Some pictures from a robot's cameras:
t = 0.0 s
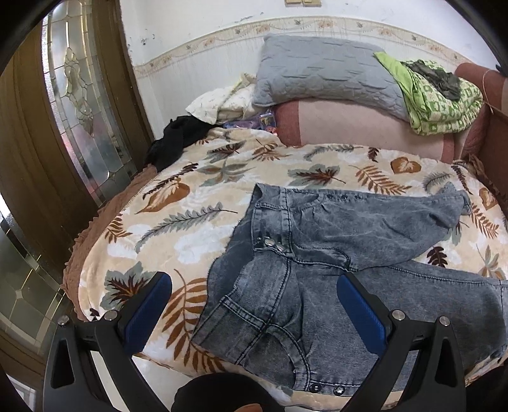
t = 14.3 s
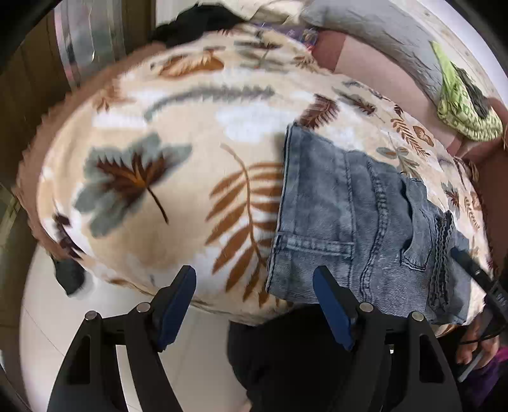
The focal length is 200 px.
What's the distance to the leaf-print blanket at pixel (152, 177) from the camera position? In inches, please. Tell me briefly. 7.2 inches from the camera.
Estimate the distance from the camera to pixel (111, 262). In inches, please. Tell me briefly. Roughly 6.1 inches.
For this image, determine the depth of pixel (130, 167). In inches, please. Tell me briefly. Approximately 7.2 inches.
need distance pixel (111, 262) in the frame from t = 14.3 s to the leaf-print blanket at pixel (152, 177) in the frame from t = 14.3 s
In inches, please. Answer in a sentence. They're about 3.9 inches apart.
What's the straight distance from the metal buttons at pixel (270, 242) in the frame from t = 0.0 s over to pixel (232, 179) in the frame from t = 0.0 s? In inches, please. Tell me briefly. Looks like 10.7 inches.
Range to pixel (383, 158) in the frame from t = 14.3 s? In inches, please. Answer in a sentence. The camera is 11.5 inches from pixel (383, 158) in the frame from t = 14.3 s.
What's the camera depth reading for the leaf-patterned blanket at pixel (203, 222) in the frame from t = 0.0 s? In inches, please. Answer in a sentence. The leaf-patterned blanket at pixel (203, 222) in the frame from t = 0.0 s sits about 16.0 inches away.
